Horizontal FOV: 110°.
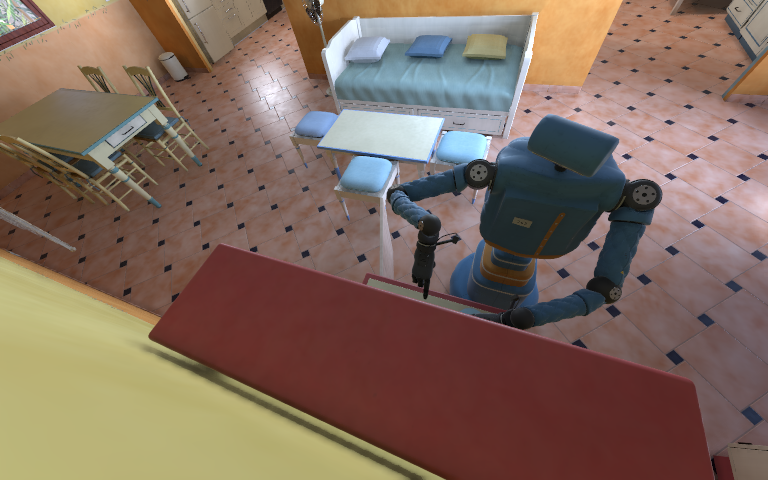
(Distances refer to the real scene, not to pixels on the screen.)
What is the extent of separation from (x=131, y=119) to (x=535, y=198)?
11.135 feet

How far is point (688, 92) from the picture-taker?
289.5cm

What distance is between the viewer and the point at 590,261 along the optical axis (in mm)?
2005

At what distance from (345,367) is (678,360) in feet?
7.39

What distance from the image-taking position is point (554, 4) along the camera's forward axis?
2599 millimetres

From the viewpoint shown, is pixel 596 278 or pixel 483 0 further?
pixel 483 0

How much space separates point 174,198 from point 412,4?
3.40 meters

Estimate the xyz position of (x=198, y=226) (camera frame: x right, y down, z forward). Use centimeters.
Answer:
(-186.7, -13.6, 271.7)

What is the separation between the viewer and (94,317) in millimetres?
525

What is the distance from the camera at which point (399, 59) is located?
3.05m

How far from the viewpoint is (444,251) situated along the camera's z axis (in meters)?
2.21

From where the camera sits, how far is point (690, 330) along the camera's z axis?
5.513ft

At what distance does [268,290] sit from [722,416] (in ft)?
7.86

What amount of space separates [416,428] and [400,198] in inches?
30.95

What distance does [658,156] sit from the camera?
2.47 metres

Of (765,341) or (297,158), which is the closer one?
(765,341)

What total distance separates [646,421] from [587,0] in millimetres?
3646

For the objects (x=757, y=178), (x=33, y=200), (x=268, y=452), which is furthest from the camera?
(x=33, y=200)

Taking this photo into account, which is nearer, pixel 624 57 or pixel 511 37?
pixel 511 37

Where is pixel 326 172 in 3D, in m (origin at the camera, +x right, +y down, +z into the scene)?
(-0.622, -0.731, 2.922)

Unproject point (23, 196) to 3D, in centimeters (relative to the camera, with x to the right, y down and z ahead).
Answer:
(-453.4, -54.7, 339.5)

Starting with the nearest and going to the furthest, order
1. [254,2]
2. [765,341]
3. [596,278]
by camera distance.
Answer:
1. [596,278]
2. [765,341]
3. [254,2]

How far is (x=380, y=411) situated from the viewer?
1.091ft
